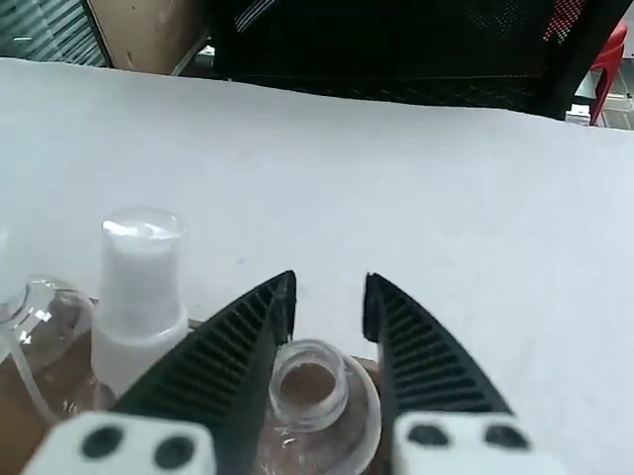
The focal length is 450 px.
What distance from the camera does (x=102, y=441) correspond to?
2.86 inches

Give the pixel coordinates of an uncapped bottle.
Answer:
(308,389)

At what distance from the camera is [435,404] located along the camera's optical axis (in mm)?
86

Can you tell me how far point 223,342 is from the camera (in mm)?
104

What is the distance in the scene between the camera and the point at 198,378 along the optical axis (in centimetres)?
9.3

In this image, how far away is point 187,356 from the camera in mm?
98

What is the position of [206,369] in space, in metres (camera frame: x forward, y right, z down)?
(0.096, -0.025, 0.028)

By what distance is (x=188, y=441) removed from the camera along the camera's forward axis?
0.07 meters

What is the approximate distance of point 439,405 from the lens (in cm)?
8.6

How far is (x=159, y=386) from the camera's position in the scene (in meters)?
0.09
